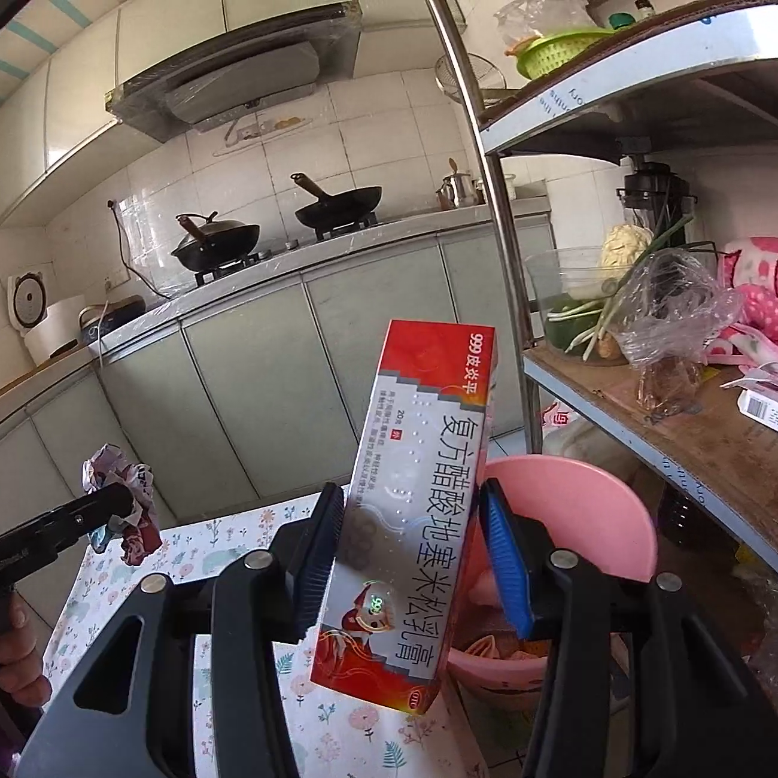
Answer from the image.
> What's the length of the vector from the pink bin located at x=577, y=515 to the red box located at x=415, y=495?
about 29.7 centimetres
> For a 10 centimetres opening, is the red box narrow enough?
yep
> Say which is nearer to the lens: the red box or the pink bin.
the red box
